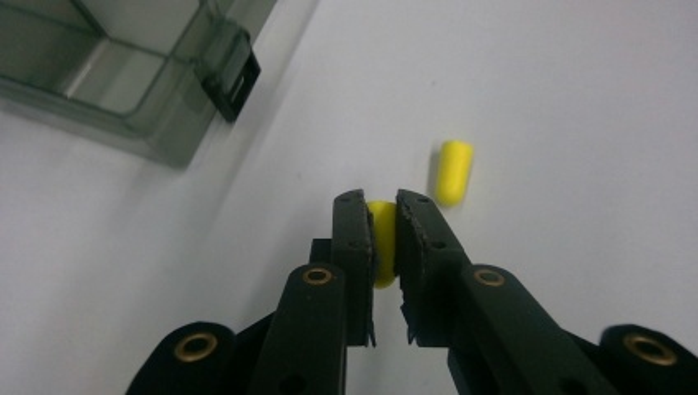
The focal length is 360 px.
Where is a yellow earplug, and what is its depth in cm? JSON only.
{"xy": [456, 150], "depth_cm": 13.9}
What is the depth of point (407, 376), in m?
0.13
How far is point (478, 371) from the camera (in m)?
0.06
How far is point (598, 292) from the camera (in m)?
0.14
